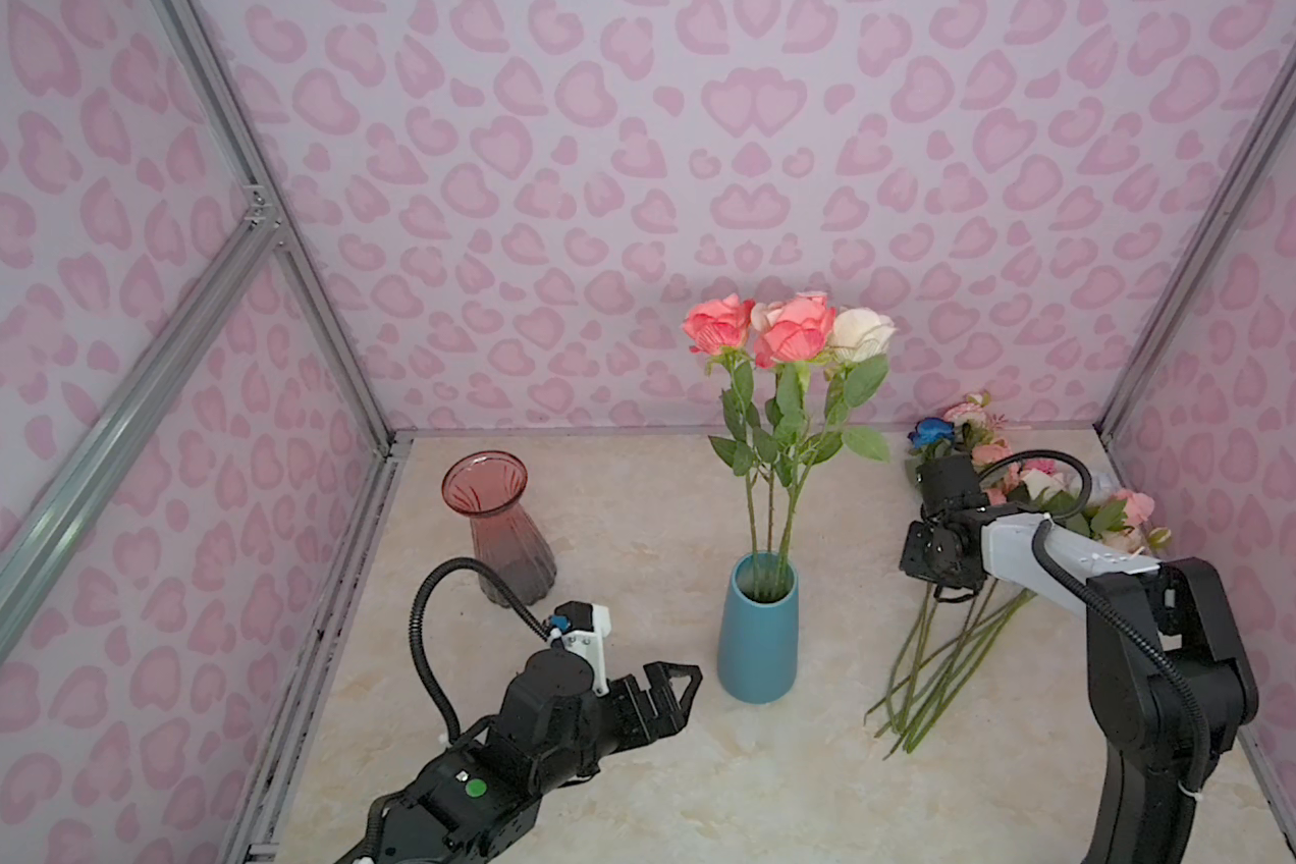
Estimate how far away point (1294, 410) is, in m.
0.896
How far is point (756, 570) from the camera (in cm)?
82.0
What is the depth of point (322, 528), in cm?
112.3
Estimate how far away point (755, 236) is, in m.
1.012
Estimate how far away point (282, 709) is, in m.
0.992
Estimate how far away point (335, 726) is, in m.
0.932
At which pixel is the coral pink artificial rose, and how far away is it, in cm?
(719, 326), 71.7 cm
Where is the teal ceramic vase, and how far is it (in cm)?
(761, 608), 78.3 cm
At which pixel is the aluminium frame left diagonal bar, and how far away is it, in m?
(239, 253), 0.882 m
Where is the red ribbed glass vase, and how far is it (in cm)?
(485, 487), 92.5 cm
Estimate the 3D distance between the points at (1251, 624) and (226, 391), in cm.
128.7
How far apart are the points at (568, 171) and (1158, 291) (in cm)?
82.8
